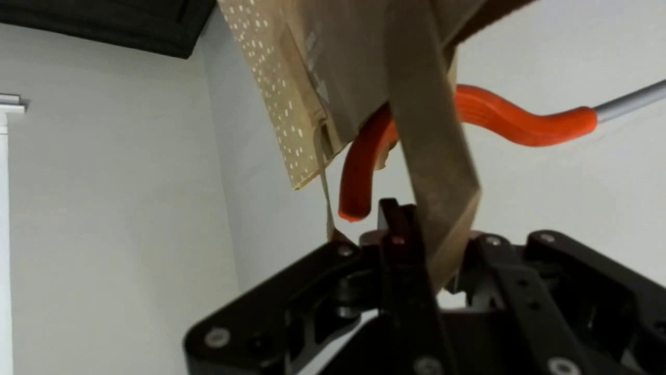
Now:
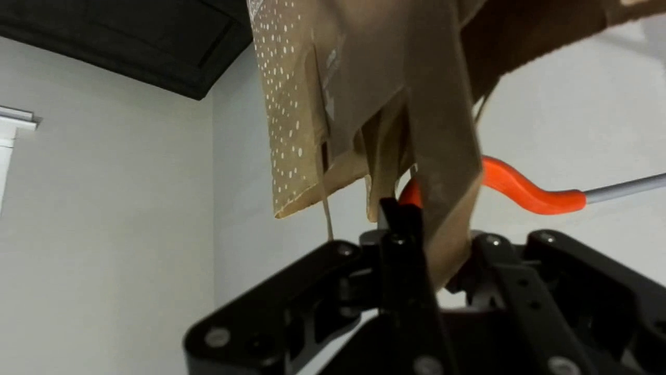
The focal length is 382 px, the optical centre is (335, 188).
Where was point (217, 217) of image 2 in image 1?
[226, 179]
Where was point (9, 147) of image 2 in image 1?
[4, 133]
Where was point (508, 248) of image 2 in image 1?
on the gripper
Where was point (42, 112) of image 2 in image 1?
[28, 94]
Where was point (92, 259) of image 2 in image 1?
[108, 235]
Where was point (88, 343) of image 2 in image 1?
[119, 314]
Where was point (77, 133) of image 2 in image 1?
[68, 110]
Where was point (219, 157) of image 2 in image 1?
[218, 116]
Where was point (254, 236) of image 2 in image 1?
[263, 193]
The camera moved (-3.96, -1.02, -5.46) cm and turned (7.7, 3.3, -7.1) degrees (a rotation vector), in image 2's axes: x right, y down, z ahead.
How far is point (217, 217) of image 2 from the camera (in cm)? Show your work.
Match in image 1: (226, 179)
Lens distortion: small
With the camera's turn undone = (226, 179) rotated by (-7.7, -3.3, 7.1) degrees = (200, 216)
Disparity in x = 200 - 217 = -17 px
Pixels from centre = 200 - 335 = -135 px
Depth = (focal length * move right - pixels from centre * move ahead) / disparity = (382 * (-3.96) - (-135) * (-5.46)) / (-17) = (-1512.72 - 737.1) / (-17) = -2249.82 / (-17) = 132.3 cm
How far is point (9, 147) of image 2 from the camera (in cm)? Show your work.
Match in image 1: (4, 133)
Lens distortion: small
With the camera's turn undone = (4, 133) rotated by (-7.7, -3.3, 7.1) degrees = (-23, 140)
Disparity in x = -23 - 9 = -32 px
Pixels from centre = -23 - 335 = -358 px
Depth = (focal length * move right - pixels from centre * move ahead) / disparity = (382 * (-3.96) - (-358) * (-5.46)) / (-32) = (-1512.72 - 1954.68) / (-32) = -3467.4 / (-32) = 108.4 cm
